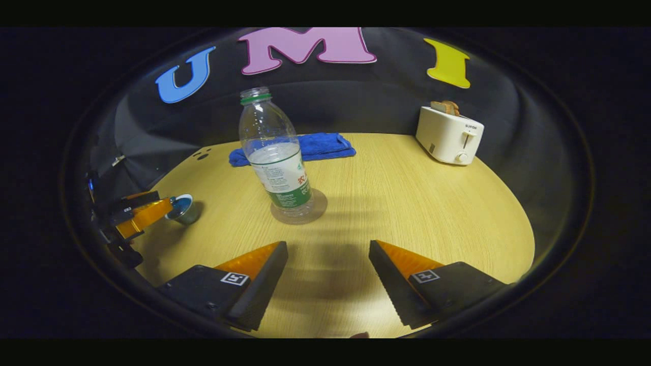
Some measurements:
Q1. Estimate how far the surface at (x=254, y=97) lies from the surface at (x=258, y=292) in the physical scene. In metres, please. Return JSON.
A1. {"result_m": 0.176}

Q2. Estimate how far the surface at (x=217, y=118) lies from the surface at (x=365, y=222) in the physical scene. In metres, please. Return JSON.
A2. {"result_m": 0.651}

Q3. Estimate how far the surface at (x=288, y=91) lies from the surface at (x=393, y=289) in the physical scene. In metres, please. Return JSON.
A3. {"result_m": 0.571}

